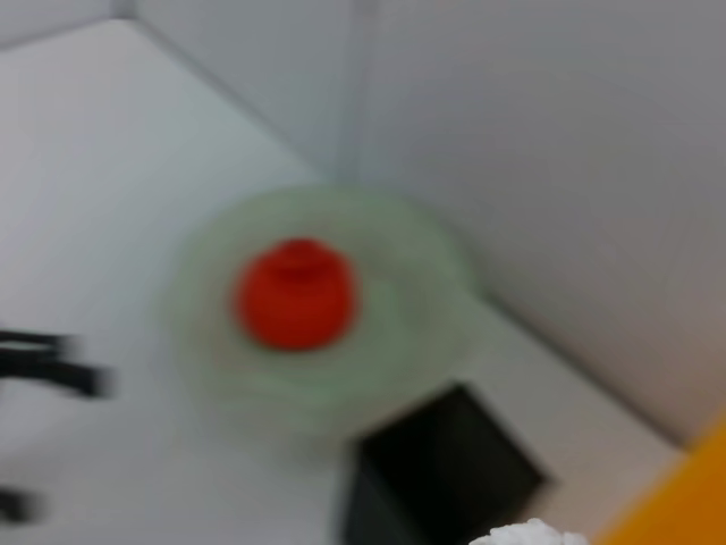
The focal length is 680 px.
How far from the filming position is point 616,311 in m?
0.47

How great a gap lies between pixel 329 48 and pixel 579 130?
9.00 inches

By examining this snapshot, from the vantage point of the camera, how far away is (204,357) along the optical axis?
0.49 meters

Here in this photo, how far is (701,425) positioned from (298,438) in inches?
10.50

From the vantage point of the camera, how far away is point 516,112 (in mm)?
448

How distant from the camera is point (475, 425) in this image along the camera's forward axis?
1.178 ft

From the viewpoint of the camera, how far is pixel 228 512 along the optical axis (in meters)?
0.42

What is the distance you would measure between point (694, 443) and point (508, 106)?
0.854 feet

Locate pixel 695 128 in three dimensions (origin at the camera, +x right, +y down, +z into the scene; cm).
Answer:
(17.2, -7.7, 36.8)

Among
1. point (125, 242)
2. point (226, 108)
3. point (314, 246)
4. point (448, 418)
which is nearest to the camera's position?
point (448, 418)

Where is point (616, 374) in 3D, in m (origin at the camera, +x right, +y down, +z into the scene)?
(0.175, 0.071, 0.492)

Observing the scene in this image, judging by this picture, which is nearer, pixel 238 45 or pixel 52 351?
pixel 52 351

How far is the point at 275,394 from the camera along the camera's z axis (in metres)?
0.47

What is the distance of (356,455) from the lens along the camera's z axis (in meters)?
0.33

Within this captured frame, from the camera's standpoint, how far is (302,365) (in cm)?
48.9

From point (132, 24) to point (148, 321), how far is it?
1.463 feet

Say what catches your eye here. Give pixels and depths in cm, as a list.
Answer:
- fruit plate (436,256): 52.7 cm
- orange (297,291): 47.1 cm
- pen holder (442,476): 40.5 cm

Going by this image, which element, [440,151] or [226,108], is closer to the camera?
[440,151]
